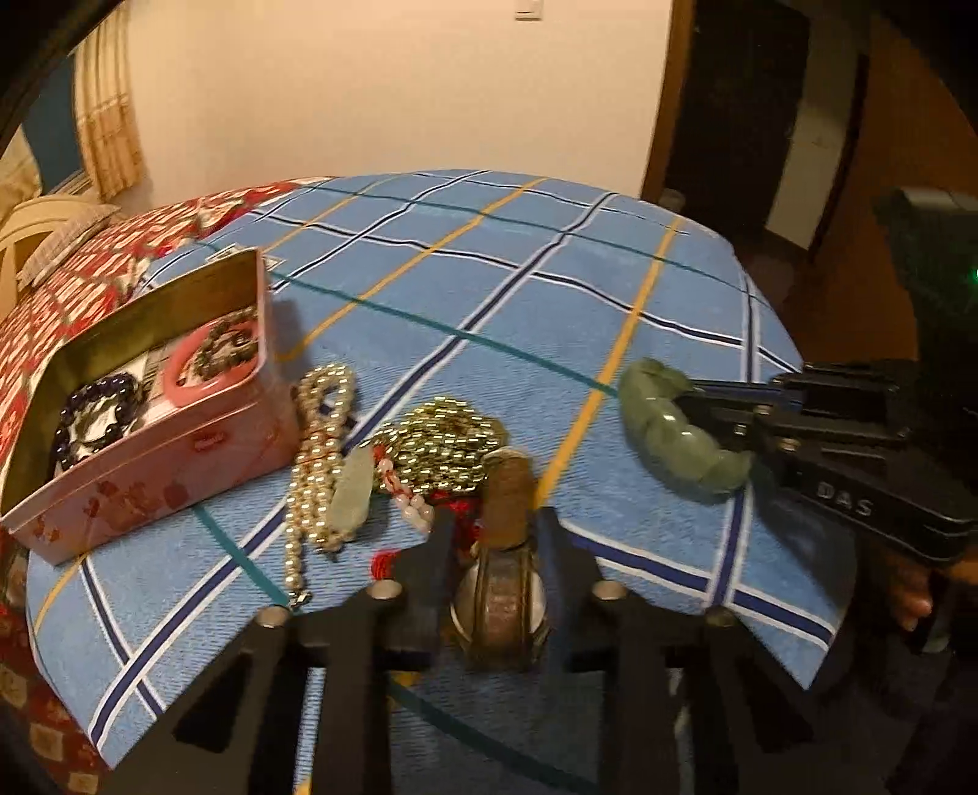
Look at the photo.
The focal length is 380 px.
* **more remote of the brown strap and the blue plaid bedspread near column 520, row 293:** the blue plaid bedspread
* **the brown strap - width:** 17 mm
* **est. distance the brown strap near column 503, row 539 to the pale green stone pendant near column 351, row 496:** 58 mm
